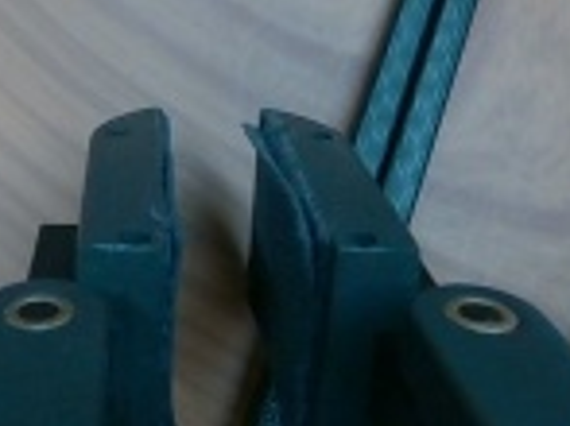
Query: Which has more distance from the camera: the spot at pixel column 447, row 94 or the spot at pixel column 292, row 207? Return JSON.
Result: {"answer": "spot at pixel column 447, row 94"}
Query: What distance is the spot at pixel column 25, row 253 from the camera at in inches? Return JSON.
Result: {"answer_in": 4.4}
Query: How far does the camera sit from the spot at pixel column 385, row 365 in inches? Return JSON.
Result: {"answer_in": 3.1}
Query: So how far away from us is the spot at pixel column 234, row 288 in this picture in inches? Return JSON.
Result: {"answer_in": 4.6}
